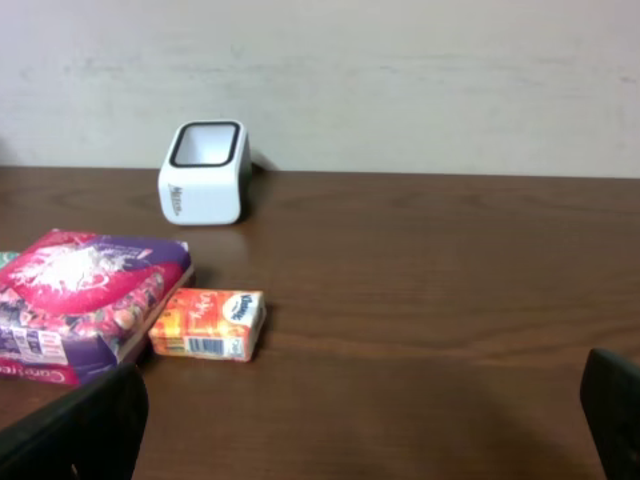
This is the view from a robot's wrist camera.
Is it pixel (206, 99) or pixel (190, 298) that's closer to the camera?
pixel (190, 298)

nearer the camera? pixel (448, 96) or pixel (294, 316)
pixel (294, 316)

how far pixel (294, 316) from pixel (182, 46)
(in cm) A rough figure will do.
39

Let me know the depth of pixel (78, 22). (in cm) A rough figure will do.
56

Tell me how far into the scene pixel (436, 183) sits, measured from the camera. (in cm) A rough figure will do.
56

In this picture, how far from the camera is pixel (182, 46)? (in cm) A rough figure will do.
55

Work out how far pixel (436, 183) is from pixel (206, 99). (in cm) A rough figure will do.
33

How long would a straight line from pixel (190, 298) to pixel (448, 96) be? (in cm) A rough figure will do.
39

